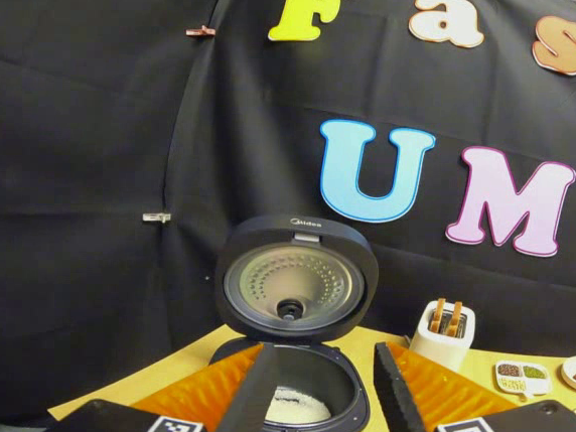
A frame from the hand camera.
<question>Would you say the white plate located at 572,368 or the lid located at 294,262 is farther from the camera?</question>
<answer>the white plate</answer>
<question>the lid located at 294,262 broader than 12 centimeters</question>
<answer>yes</answer>
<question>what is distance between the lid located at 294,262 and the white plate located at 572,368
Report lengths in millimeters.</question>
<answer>Estimated: 868 millimeters.</answer>
